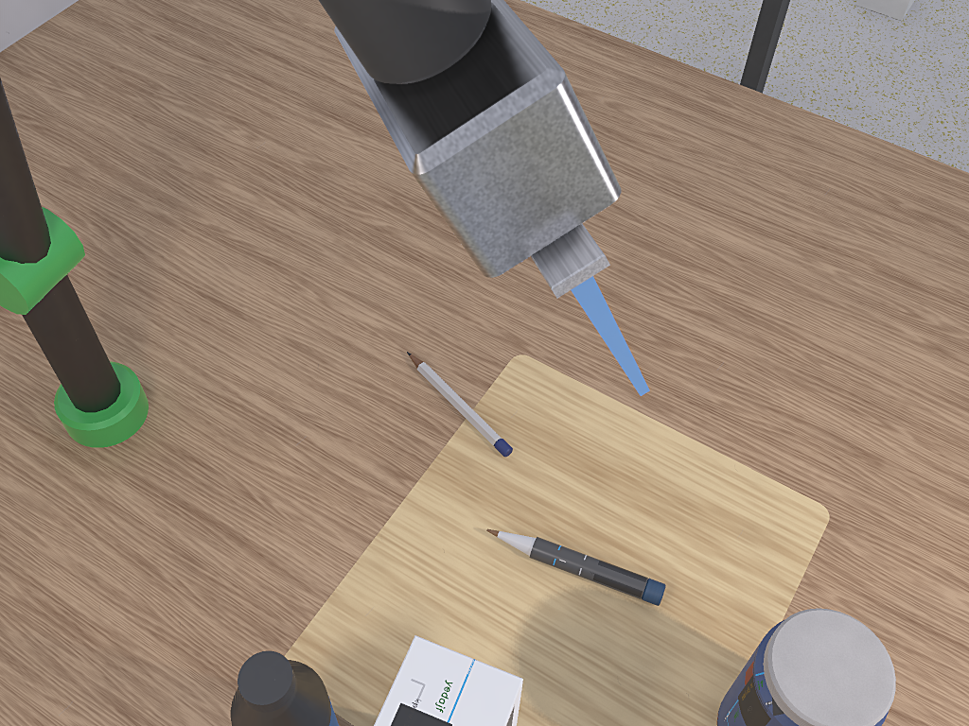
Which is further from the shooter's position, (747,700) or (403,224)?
(403,224)

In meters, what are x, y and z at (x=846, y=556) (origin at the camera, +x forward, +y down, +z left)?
(0.783, 0.152, -0.285)

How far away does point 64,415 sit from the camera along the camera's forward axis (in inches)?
31.75

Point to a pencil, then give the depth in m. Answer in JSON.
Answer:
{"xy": [462, 406], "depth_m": 0.848}

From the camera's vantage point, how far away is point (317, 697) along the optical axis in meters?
0.581

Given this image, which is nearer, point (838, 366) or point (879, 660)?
point (879, 660)

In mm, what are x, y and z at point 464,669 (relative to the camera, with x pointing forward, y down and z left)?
(545, 169, 11)

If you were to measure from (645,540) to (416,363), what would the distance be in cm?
25.0

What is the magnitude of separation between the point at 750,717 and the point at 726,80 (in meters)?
0.750

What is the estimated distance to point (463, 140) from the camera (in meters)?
0.289

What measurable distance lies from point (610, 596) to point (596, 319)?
1.449 ft

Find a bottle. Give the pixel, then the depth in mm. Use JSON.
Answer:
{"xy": [280, 694], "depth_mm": 540}

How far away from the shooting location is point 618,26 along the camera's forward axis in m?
2.389

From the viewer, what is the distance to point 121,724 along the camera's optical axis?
27.45 inches

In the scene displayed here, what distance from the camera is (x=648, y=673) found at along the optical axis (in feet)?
2.377

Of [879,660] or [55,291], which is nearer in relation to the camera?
[879,660]

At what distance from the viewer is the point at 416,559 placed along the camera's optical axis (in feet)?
2.541

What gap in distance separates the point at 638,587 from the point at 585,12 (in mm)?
1967

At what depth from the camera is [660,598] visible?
74.3 centimetres
